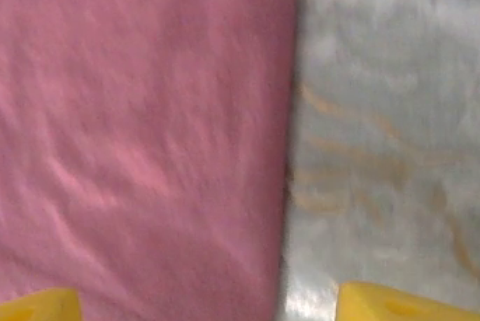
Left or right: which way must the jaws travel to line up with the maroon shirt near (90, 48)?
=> left
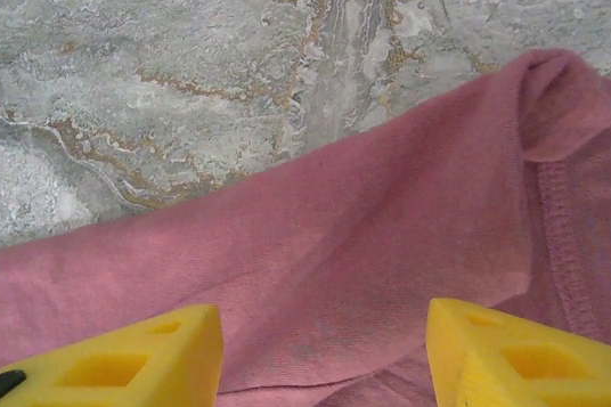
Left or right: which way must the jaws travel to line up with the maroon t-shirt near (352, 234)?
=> right
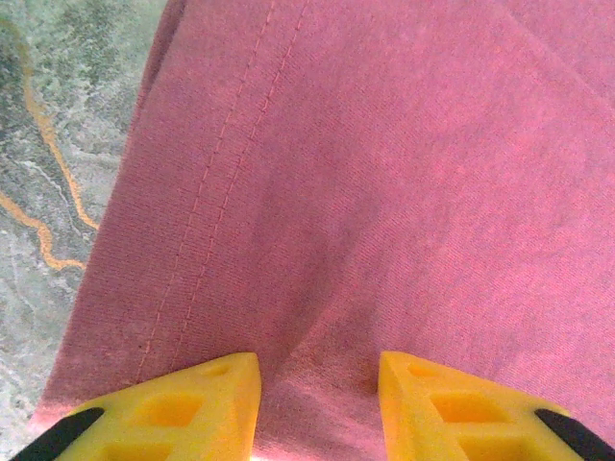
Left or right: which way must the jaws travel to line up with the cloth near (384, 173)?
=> right
